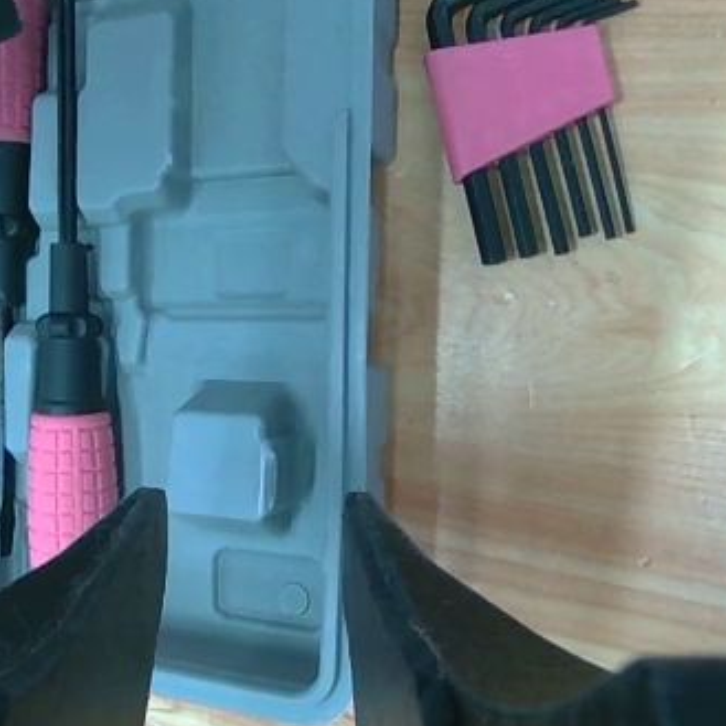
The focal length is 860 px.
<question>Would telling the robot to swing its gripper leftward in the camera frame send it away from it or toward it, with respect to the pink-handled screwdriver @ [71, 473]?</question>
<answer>toward it</answer>
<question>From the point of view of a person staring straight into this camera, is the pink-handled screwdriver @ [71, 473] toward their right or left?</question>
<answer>right</answer>
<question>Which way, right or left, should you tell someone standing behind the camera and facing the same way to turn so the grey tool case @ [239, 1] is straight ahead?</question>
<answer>left</answer>
